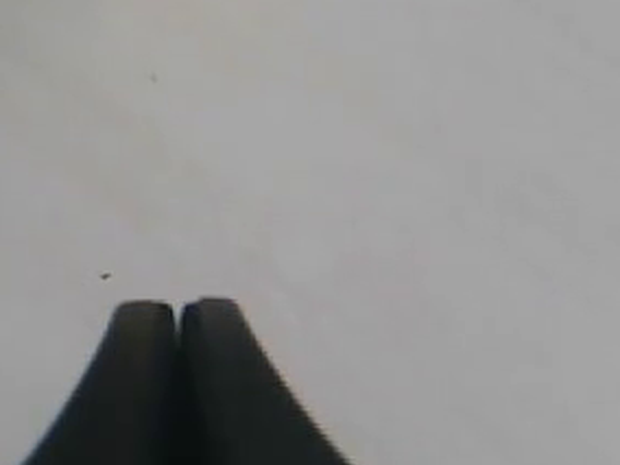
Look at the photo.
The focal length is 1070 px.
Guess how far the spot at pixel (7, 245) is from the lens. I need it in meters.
Approx. 0.386 meters.
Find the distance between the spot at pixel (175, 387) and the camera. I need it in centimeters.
Approx. 9.9 centimeters.
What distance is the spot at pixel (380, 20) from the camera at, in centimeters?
Approx. 42.6 centimeters.
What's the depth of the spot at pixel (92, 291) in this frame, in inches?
Approx. 15.2 inches.
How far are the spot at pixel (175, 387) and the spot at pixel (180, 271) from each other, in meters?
Approx. 0.295 meters.
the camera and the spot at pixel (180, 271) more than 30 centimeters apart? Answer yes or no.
Yes.
